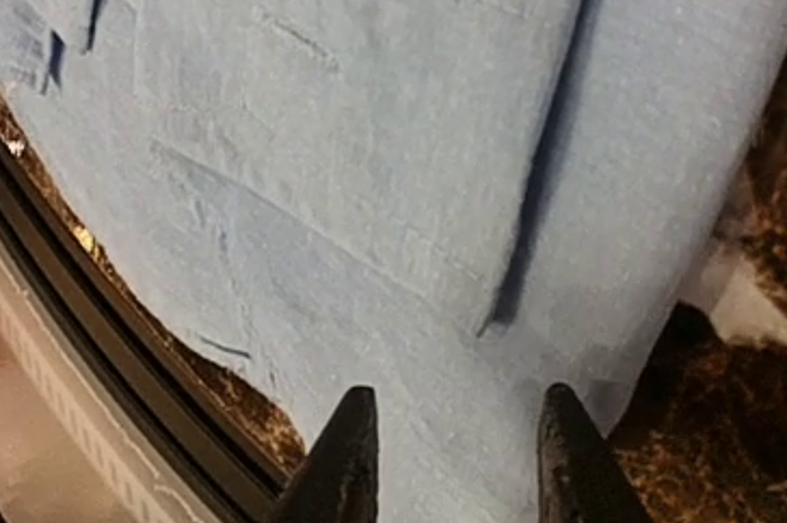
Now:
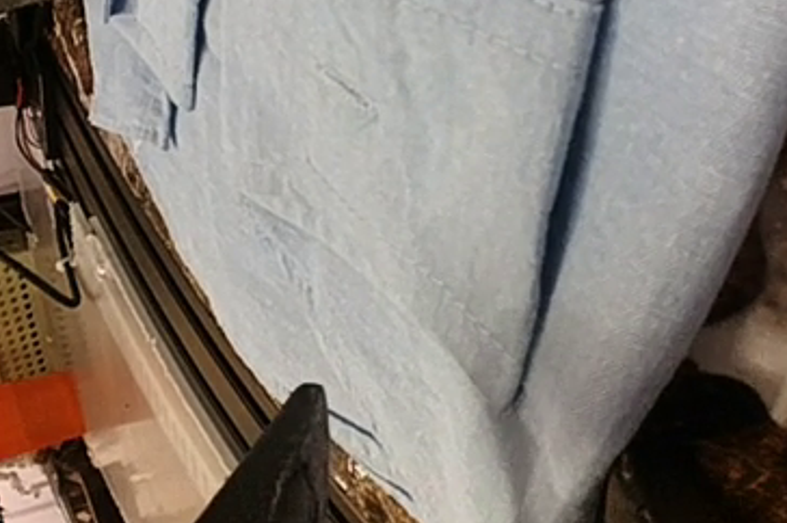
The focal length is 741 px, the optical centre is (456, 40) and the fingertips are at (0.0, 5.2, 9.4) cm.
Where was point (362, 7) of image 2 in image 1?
out of view
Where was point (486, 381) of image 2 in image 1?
[459, 310]
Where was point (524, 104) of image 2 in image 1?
[513, 59]
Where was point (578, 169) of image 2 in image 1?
[561, 117]
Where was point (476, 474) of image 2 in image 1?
[427, 401]
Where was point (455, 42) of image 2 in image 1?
out of view
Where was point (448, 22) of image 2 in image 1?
out of view
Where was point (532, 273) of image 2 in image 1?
[516, 210]
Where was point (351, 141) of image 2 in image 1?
[303, 89]
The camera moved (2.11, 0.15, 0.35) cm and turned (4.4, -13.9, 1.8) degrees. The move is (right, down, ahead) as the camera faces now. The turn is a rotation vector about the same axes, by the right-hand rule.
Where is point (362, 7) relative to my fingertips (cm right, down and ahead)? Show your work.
Match in image 1: out of view, so can't triangulate
Depth ≈ 11.1 cm
Right of the camera = (x - centre x) × depth / focal length = (362 - 456) × 11.1 / 741 = -1.4 cm
Down from the camera = (y - centre y) × depth / focal length = (7 - 40) × 11.1 / 741 = -0.5 cm
Offset = (right, down, depth) - fingertips = (-1.4, -0.5, 11.1) - (0.0, 5.2, 9.4) = (-1.4, -5.7, 1.7) cm
Between the fingers? no
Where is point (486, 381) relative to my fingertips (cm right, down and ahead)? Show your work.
Match in image 1: (459, 310)
Lens distortion: significant, but it mostly cancels in the depth
With the camera's turn undone = (459, 310) rotated by (-4.4, 13.9, -1.8) degrees = (656, 384)
Disparity in x = 656 - 486 = 170 px
Pixels from centre = 656 - 456 = 200 px
Depth = (focal length × move right - pixels from centre × move ahead) / disparity = (741 × 2.11 - 200 × 0.35) / 170 = (1563.51 - 70) / 170 = 1493.51 / 170 = 8.8 cm
Right of the camera ≈ 0.4 cm
Down from the camera ≈ 4.4 cm
Offset = (right, down, depth) - fingertips = (0.4, 4.4, 8.8) - (0.0, 5.2, 9.4) = (0.4, -0.8, -0.6) cm
Between the fingers? maybe
